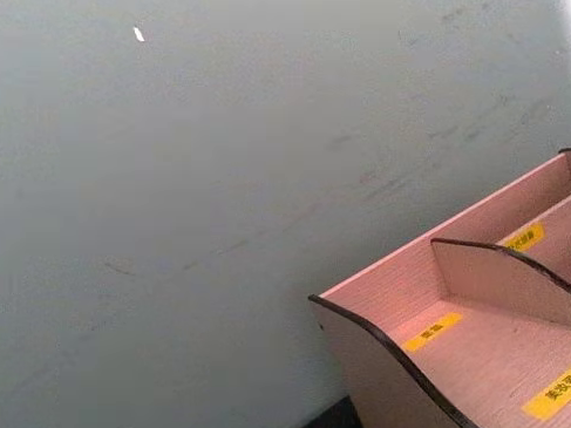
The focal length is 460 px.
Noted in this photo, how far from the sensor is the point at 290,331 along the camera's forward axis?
1.365 feet

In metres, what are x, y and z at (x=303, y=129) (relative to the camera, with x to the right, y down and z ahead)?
(0.015, -0.070, 0.385)

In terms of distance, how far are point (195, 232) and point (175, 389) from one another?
0.138 metres

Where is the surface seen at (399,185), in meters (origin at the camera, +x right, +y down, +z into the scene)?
(0.104, -0.026, 0.426)

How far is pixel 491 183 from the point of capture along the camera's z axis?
18.16 inches

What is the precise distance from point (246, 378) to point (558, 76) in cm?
42.4

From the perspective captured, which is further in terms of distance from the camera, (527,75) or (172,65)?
(527,75)

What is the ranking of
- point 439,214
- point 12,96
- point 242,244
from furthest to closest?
1. point 439,214
2. point 242,244
3. point 12,96

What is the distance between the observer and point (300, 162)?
0.390 metres

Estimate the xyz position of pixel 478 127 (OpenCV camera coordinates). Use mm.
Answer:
(185, -83, 443)

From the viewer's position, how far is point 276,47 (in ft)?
1.201

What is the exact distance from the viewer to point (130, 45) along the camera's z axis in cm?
33.1

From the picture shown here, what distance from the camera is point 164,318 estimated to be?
0.375 m

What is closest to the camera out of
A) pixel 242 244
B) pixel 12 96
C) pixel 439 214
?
pixel 12 96

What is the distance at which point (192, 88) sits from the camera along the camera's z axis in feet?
1.150

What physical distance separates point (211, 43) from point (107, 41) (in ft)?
0.241

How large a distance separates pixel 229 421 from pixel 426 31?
389mm

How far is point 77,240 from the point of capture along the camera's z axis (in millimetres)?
342

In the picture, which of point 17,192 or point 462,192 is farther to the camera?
point 462,192

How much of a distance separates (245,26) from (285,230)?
0.165m

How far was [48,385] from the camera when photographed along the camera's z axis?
35.4 centimetres

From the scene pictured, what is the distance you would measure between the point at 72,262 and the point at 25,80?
131 mm

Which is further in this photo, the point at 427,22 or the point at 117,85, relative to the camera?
the point at 427,22
